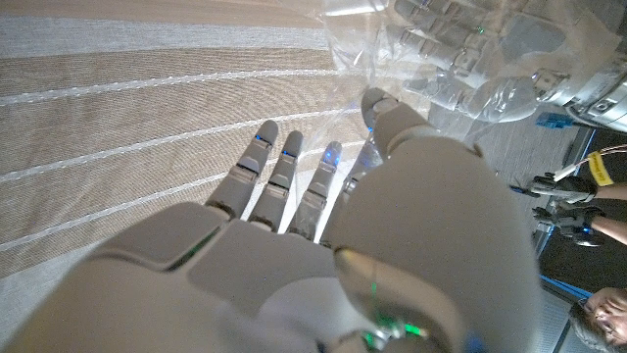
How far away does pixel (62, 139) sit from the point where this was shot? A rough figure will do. 38cm.
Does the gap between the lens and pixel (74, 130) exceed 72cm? No.
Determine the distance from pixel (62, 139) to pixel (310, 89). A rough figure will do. 52cm.
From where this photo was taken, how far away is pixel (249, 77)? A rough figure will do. 52cm.
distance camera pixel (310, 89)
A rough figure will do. 61cm.
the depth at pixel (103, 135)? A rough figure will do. 41cm.
